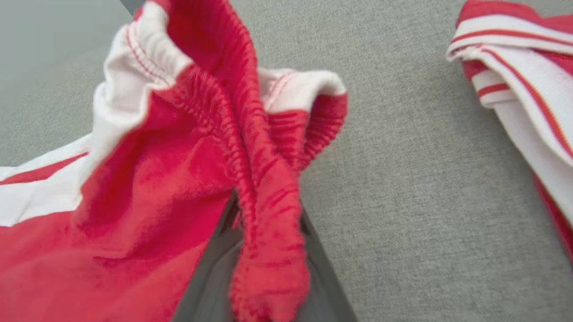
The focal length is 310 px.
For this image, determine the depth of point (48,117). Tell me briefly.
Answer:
I'd say 265 mm.
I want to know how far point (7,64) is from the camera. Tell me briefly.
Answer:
Point (7,64) sits about 629 mm away.
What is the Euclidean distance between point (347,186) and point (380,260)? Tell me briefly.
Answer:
roughly 38 mm
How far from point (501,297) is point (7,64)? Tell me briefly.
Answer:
The distance is about 928 mm.
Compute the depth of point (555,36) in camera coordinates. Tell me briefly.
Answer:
Roughly 132 mm from the viewpoint.
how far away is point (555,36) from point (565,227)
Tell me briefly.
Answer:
roughly 77 mm
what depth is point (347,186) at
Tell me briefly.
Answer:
Somewhere near 158 mm.
